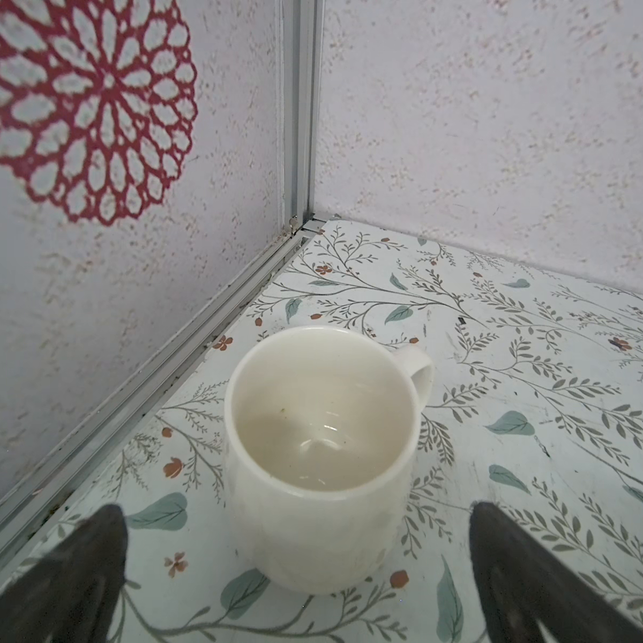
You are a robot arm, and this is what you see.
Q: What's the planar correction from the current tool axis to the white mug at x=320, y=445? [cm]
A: It's 1.1 centimetres right and 7.3 centimetres down.
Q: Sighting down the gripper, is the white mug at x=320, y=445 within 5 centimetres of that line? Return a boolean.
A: False
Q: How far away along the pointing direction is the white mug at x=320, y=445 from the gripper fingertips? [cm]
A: Roughly 10.0 centimetres ahead of the tips.
